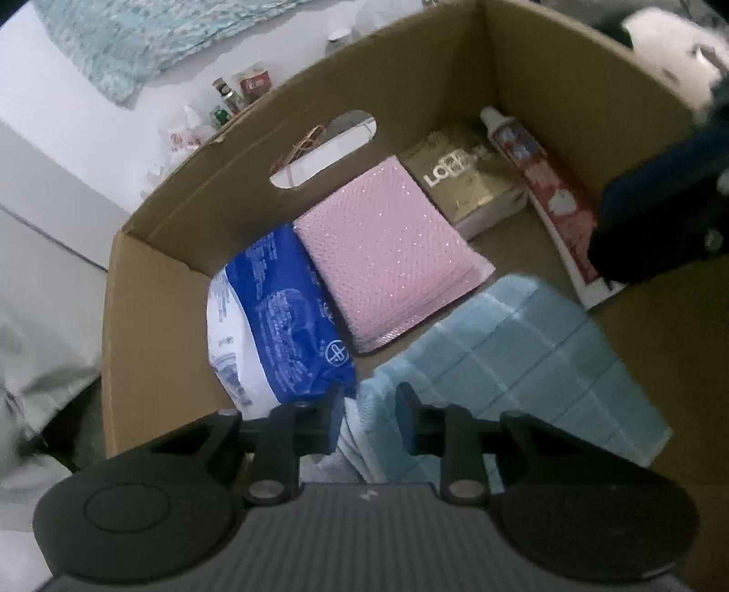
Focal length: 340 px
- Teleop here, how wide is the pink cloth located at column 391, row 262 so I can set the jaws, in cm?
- About 7.6 cm.
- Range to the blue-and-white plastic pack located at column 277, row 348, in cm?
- About 16.7 cm.
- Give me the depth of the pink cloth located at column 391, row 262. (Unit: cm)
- About 18.3 cm.
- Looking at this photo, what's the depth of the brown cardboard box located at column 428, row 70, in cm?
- About 16.9 cm.
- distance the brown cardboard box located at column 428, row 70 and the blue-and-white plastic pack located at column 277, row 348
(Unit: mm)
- About 186 mm.
